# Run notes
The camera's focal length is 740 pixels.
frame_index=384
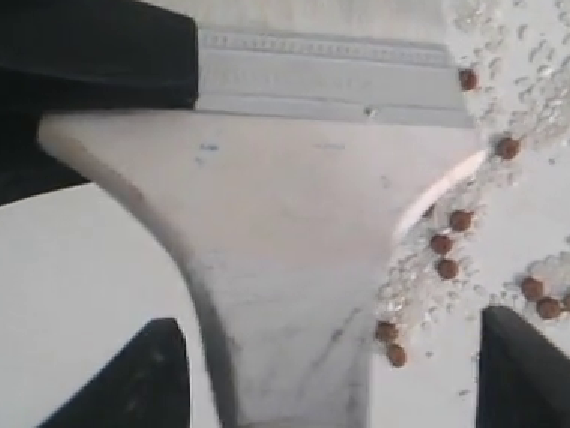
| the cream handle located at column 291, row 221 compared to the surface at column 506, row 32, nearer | cream handle located at column 291, row 221 |
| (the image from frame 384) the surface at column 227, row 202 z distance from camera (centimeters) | 13 |
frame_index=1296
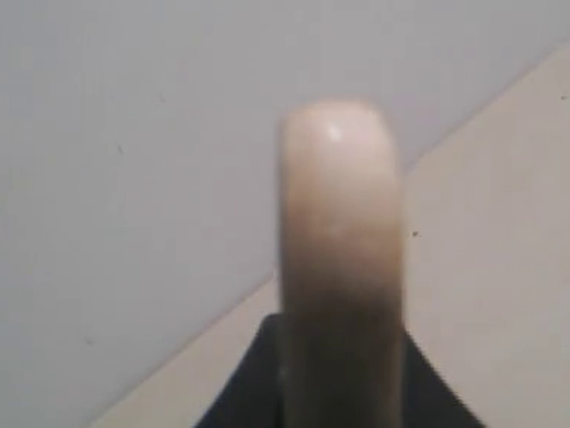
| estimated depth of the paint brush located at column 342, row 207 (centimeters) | 7 |
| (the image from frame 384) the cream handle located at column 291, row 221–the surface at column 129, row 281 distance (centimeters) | 21 |
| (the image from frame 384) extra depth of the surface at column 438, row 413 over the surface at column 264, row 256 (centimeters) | 17 |
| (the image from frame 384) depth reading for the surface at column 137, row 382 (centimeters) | 10 |
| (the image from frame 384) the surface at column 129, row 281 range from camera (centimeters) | 33 |
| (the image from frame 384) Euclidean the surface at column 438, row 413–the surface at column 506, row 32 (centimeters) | 15 |
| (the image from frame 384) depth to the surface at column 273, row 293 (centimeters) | 12 |
